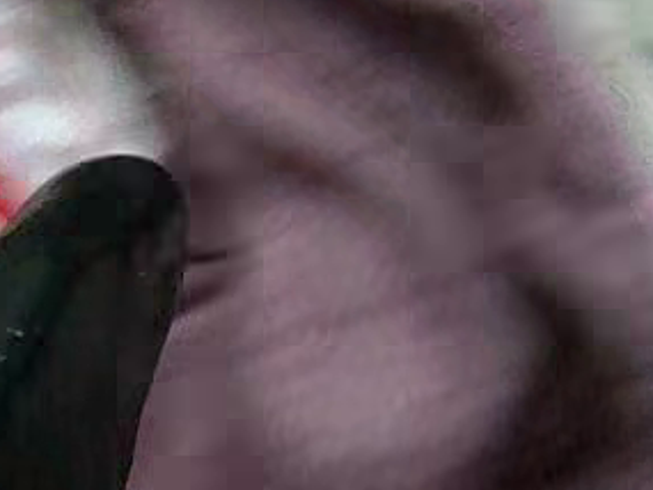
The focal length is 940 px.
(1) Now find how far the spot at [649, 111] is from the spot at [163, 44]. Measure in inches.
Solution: Somewhere around 4.2 inches.
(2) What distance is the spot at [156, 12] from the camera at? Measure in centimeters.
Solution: Estimated at 15.5 centimeters.
